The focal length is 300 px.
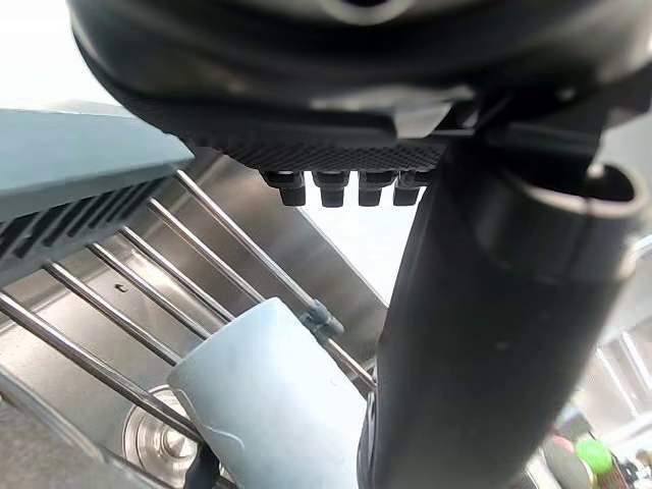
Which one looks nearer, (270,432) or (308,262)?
(270,432)

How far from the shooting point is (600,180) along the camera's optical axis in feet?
0.150

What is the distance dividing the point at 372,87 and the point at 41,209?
12.8cm

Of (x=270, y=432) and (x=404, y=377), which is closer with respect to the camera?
(x=404, y=377)

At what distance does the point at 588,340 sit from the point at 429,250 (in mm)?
30

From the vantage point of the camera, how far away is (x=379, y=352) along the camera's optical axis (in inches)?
3.16

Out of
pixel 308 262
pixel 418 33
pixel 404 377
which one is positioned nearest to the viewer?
pixel 418 33

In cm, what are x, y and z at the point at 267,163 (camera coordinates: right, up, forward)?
(-1.9, 2.4, 7.7)

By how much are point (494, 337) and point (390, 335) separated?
0.087 feet

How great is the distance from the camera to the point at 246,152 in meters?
0.067

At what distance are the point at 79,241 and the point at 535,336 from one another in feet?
0.624

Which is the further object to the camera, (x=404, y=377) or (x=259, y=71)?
(x=404, y=377)

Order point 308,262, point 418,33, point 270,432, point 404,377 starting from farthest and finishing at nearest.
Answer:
point 308,262
point 270,432
point 404,377
point 418,33

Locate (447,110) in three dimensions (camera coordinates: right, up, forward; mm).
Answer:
(16, 23, 47)

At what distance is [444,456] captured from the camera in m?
0.066

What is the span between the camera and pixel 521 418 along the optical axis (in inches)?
2.24

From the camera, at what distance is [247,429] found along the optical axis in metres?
0.134

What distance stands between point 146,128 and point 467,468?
0.221 meters

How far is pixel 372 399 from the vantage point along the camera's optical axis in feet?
0.297

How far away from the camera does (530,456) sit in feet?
0.206

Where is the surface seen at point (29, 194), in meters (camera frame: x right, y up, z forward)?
(-0.101, 0.021, 0.096)

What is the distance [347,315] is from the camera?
17.29 inches
